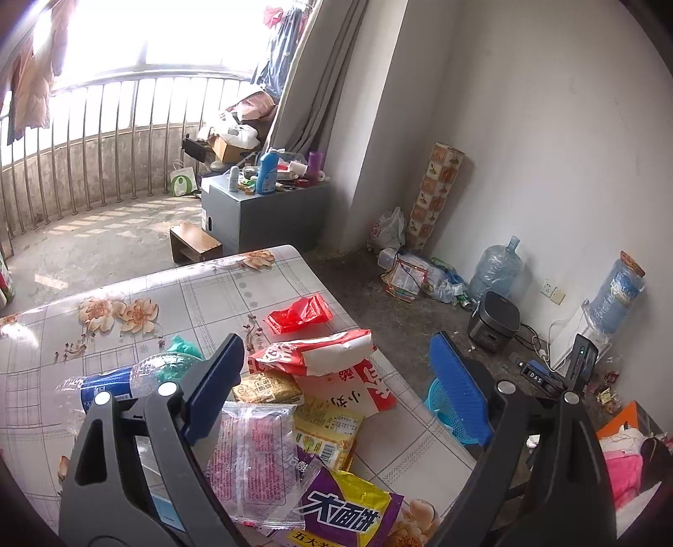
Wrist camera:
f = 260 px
[request] Which is at a greater distance from the camera, the flowered table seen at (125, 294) or the yellow packet?
[a] the yellow packet
[b] the flowered table
[reply] b
[request] What's the biggest dimension of the red plastic bag?
[a] 0.26 m
[b] 0.10 m
[c] 0.16 m
[reply] b
